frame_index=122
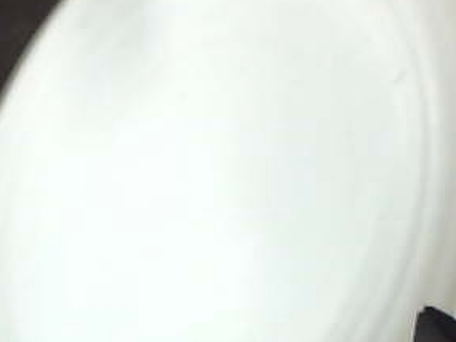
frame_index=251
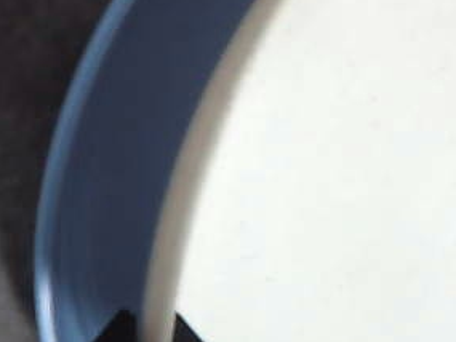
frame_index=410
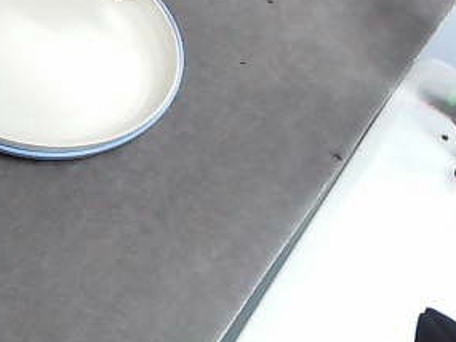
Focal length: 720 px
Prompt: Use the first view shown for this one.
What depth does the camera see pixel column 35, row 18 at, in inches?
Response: ~7.2 inches

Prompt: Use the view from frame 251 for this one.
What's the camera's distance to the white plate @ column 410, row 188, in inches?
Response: ~6.0 inches

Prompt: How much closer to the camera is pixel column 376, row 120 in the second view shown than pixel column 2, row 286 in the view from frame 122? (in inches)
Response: 1.4 inches

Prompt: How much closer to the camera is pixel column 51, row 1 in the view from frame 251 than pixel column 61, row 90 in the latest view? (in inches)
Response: 14.1 inches

